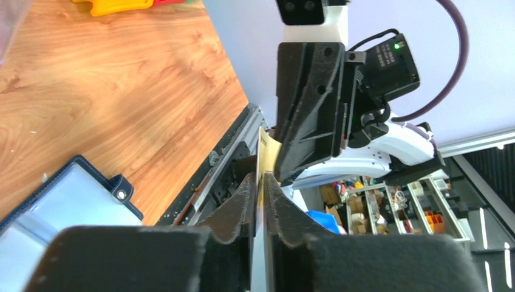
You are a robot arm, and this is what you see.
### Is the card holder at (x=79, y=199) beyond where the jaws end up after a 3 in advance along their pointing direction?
No

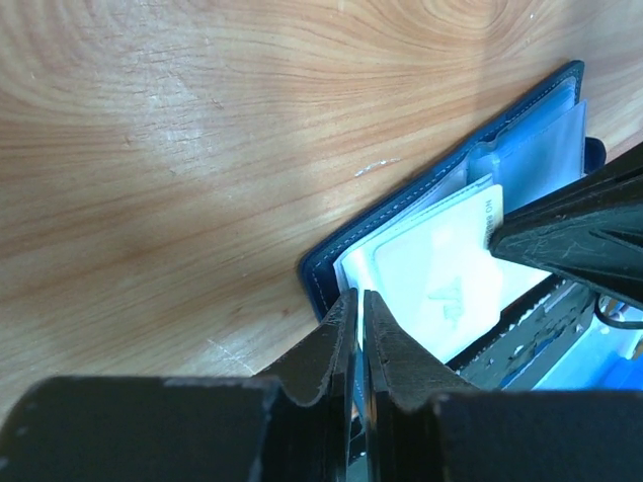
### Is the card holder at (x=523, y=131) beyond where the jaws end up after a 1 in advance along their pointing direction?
Yes

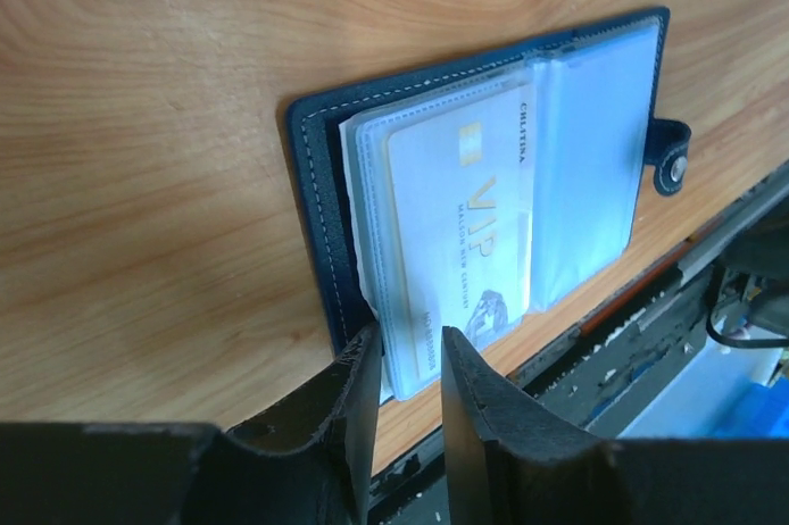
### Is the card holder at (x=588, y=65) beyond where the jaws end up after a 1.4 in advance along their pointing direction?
Yes

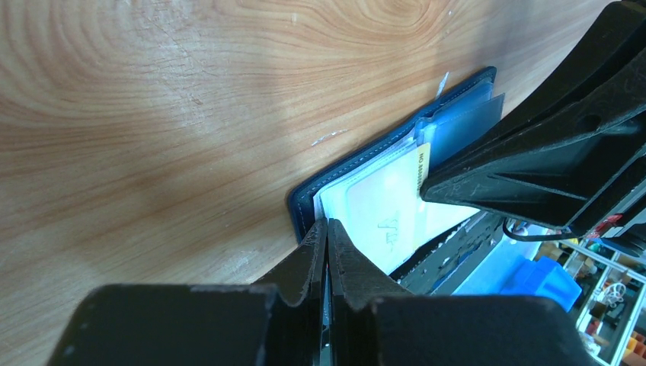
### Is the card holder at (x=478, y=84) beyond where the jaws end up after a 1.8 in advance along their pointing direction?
Yes

